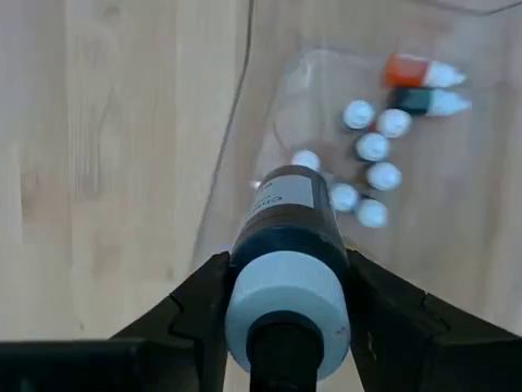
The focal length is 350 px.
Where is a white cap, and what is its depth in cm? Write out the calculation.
Position in the image: (358, 114)
Opposite edges: (347, 125), (368, 104)
Size in the image = sqrt((368 - 347)**2 + (125 - 104)**2) = 30 px
True size ~ 1.8 cm
Depth = focal length * true size / size in the image = 350 * 1.8 / 30 = 21.0 cm
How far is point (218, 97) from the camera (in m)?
0.268
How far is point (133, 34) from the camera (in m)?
0.271
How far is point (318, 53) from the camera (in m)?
0.253
